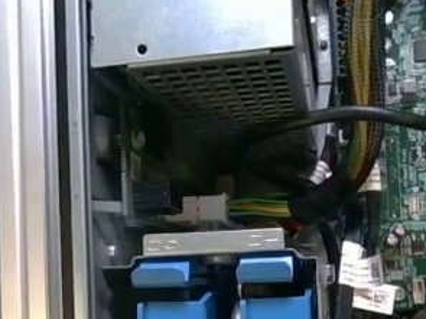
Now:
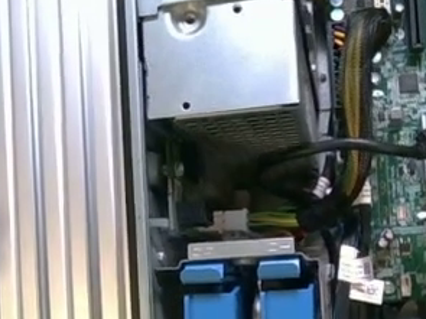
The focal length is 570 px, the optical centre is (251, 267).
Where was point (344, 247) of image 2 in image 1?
[347, 244]
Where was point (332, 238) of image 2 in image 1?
[332, 233]
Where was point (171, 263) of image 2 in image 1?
[124, 260]
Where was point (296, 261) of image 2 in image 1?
[288, 260]
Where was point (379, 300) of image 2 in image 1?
[388, 310]
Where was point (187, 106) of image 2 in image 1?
[143, 49]
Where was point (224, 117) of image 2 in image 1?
[194, 66]
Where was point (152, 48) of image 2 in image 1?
out of view
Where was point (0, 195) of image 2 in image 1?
out of view
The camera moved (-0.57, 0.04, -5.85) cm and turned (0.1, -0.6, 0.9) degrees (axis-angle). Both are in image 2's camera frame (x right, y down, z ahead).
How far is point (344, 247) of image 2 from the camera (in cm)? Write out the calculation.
Match in image 1: (347, 244)
Lens distortion: small
With the camera's turn undone = (347, 244) rotated by (-0.1, 0.6, -0.9) degrees = (353, 243)
Shift in x = 353 - 344 = 9 px, too small to triangulate
Estimated depth ≈ 30.7 cm
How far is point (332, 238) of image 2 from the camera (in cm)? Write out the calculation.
Match in image 1: (332, 233)
Lens distortion: small
With the camera's turn undone = (332, 233) rotated by (-0.1, 0.6, -0.9) degrees = (338, 233)
Shift in x = 338 - 332 = 6 px, too small to triangulate
Estimated depth ≈ 35.2 cm
